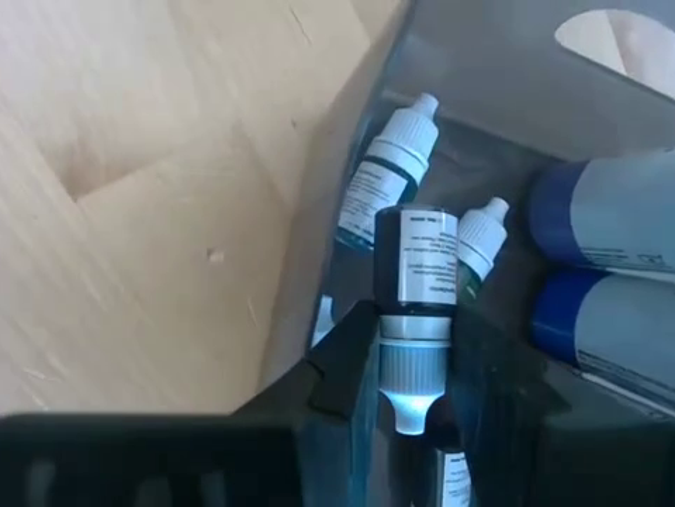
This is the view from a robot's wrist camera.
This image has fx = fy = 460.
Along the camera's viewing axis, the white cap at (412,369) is 9.3 centimeters out.
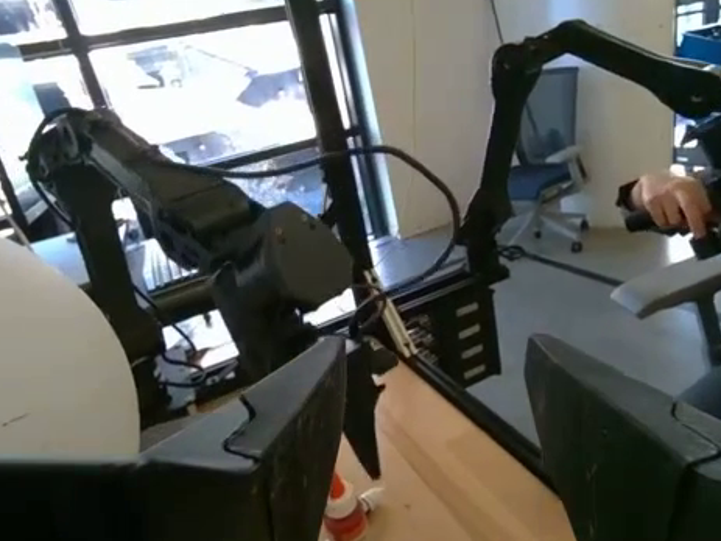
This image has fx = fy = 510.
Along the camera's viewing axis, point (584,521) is 7.7 centimeters out.
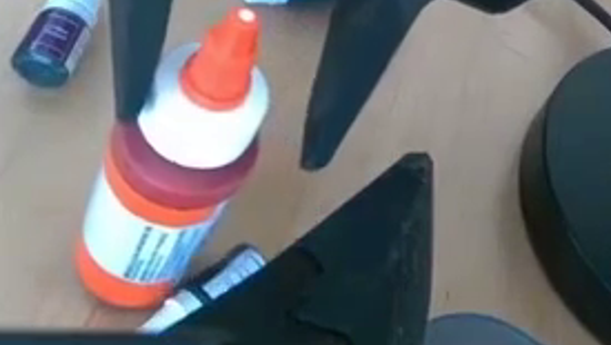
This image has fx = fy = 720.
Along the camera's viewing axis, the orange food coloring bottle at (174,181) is 17.8 centimeters out.
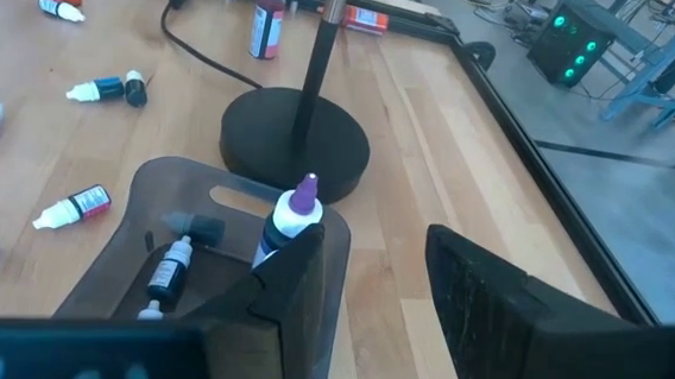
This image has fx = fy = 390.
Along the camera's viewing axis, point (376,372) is 27.4 centimeters out.
